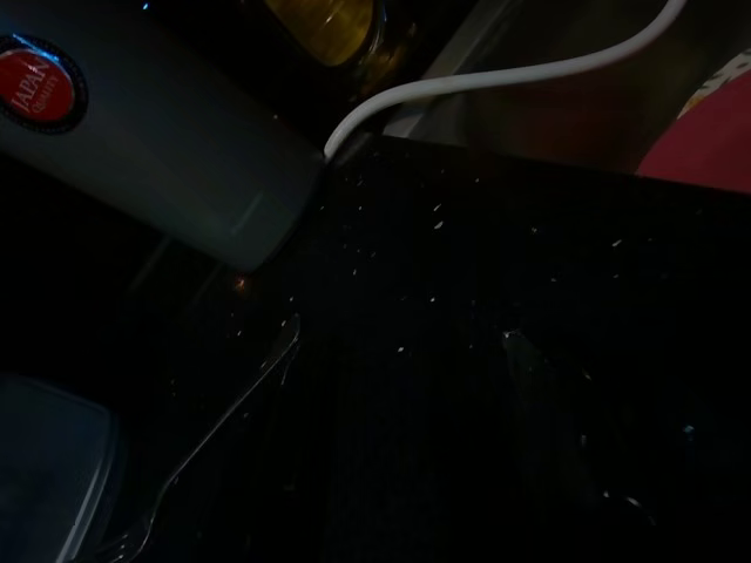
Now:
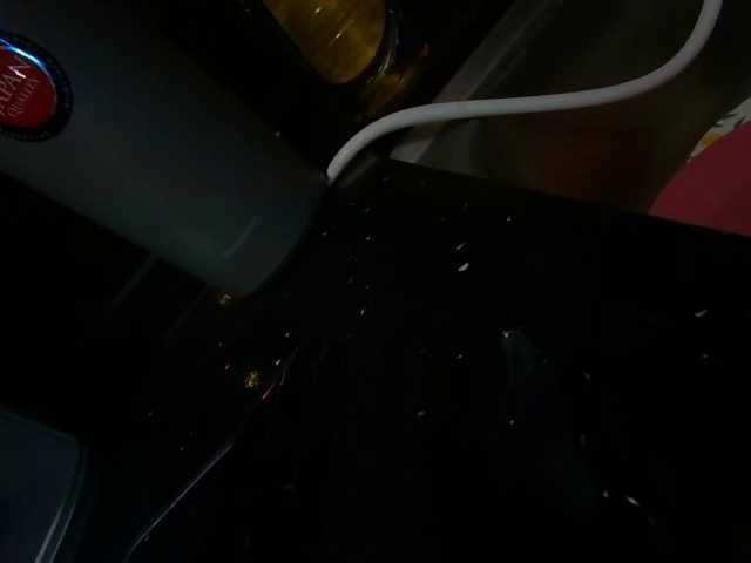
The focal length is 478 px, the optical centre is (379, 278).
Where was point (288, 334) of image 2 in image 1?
[291, 299]
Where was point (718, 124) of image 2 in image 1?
[704, 86]
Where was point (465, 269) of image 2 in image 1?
[440, 227]
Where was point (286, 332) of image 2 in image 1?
[290, 297]
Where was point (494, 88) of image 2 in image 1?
[479, 62]
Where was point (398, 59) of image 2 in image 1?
[387, 38]
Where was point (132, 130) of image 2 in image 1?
[141, 120]
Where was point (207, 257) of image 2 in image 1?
[216, 234]
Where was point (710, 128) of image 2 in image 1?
[696, 90]
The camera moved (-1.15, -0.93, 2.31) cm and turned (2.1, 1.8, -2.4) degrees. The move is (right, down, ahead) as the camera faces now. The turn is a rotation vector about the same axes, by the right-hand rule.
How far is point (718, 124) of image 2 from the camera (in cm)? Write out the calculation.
In image 1: (704, 86)
Lens distortion: small
Without the rotation = (704, 86) rotated by (-2.1, -1.8, 2.4) degrees = (685, 123)
Disparity in x = 685 - 718 = -33 px
Pixels from centre = 685 - 379 = 306 px
Depth = (focal length * move right - pixels from centre * move ahead) / disparity = (478 * (-1.15) - 306 * 2.31) / (-33) = (-549.7 - 706.86) / (-33) = -1256.56 / (-33) = 38.1 cm
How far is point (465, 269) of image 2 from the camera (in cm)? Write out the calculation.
In image 1: (440, 227)
Lens distortion: small
Without the rotation = (440, 227) rotated by (-2.1, -1.8, 2.4) degrees = (426, 247)
Disparity in x = 426 - 465 = -39 px
Pixels from centre = 426 - 379 = 47 px
Depth = (focal length * move right - pixels from centre * move ahead) / disparity = (478 * (-1.15) - 47 * 2.31) / (-39) = (-549.7 - 108.57) / (-39) = -658.27 / (-39) = 16.9 cm
